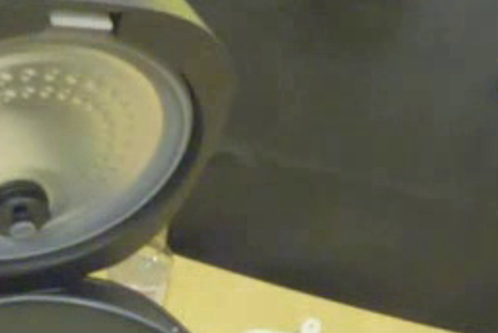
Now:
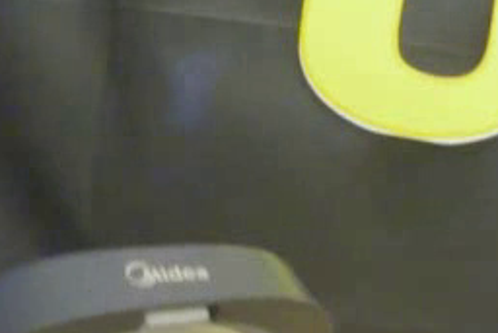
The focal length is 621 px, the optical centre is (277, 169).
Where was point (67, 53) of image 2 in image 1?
out of view
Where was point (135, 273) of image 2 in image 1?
out of view
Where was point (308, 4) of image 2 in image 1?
out of view
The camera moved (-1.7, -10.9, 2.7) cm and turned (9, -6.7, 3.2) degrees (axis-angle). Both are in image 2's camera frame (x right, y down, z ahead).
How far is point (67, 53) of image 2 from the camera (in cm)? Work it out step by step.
Match in image 1: out of view, so can't triangulate
Estimated depth ≈ 79.4 cm
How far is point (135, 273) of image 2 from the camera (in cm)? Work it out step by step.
Match in image 1: out of view, so can't triangulate
Estimated depth ≈ 26.8 cm
